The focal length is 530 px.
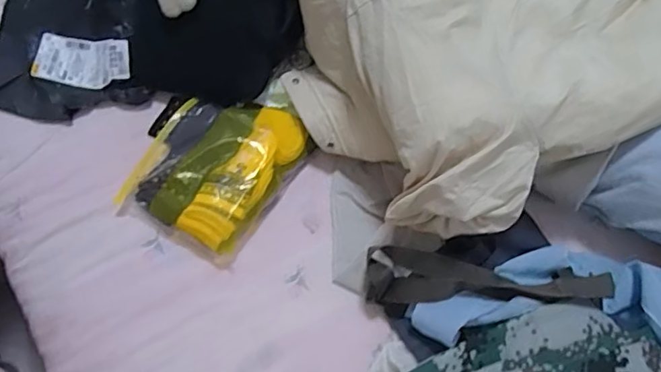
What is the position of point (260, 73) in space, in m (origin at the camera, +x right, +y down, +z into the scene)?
(-0.105, -0.170, 0.799)

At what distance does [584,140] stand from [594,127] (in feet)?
0.063

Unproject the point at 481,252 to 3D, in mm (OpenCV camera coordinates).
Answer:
(200, 88, 701)

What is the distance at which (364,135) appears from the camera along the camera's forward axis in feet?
2.502

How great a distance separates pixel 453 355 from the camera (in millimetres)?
664

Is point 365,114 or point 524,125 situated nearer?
point 524,125

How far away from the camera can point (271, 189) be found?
2.535ft

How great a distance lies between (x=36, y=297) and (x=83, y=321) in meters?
0.081

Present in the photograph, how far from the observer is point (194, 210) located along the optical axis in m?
0.734

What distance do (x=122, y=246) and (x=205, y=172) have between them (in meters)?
0.159

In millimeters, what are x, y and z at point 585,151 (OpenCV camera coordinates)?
(313, -42, 653)

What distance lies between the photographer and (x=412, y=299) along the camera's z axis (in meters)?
0.699

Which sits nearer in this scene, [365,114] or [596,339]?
[596,339]

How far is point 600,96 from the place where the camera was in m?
0.639

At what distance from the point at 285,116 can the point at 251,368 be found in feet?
1.202

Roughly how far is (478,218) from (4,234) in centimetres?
66.8

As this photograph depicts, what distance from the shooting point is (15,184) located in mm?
797

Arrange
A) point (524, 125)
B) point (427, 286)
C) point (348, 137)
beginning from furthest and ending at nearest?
1. point (348, 137)
2. point (427, 286)
3. point (524, 125)

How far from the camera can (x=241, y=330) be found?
2.397 feet

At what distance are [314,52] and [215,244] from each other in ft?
1.020

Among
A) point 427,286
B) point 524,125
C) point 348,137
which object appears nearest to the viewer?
point 524,125

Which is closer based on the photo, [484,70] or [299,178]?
[484,70]

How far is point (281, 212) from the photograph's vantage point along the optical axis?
2.607 ft
